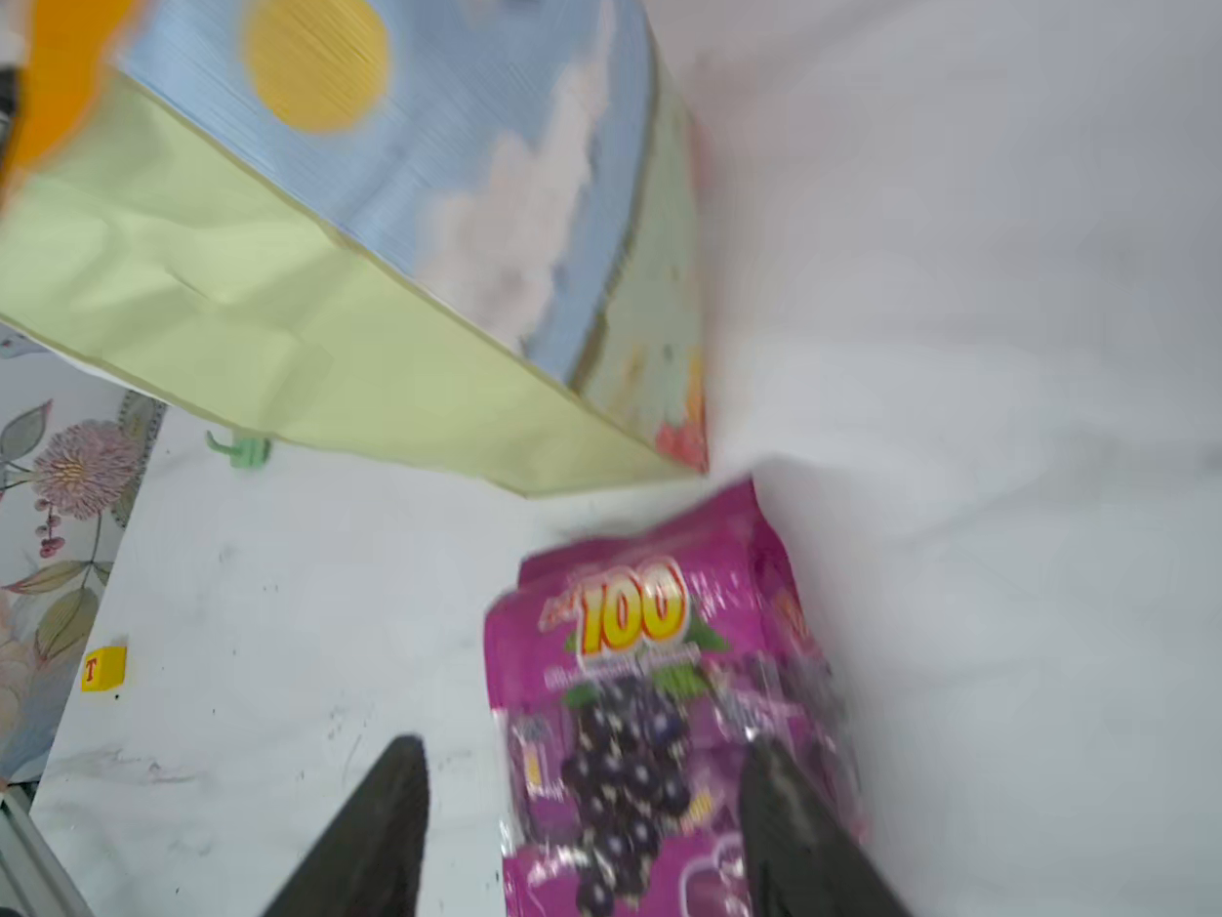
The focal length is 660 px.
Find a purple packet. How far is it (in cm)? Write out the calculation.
Pixel: (649, 646)
Endpoints: (509, 768), (843, 740)
Apparent size = √((843 − 509)² + (768 − 740)²) = 335 px
Physical size ≈ 13.1 cm
Distance = focal length × physical size ÷ apparent size = 660 × 13.1 ÷ 335 = 25.8 cm
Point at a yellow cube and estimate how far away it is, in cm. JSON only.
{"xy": [103, 671], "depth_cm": 55.0}
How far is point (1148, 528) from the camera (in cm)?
22.9
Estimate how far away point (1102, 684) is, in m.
0.23
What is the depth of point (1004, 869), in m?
0.23
